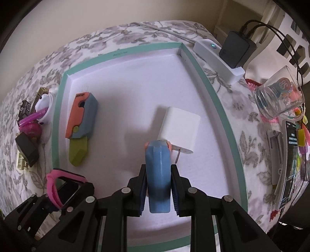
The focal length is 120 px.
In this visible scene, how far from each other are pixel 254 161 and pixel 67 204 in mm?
247

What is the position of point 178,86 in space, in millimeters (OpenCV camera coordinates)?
(33, -76, 168)

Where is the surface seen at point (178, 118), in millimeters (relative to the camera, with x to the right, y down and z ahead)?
(22, -19, 124)

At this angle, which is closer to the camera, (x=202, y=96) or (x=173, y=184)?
(x=173, y=184)

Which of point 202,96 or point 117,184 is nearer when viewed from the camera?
point 117,184

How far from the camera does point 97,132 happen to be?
0.481 ft

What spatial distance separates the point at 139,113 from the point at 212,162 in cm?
11.5

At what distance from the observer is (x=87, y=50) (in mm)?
204

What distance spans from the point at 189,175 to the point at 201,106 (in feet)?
0.323

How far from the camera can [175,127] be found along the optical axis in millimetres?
122

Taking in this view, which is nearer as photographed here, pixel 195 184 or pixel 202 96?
pixel 195 184

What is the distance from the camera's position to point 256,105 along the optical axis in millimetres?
170

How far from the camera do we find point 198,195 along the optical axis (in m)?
0.072

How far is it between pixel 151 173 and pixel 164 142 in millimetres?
28

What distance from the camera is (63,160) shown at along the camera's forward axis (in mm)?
129

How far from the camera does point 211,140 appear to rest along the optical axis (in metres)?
0.147

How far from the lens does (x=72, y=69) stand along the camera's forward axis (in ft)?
0.497
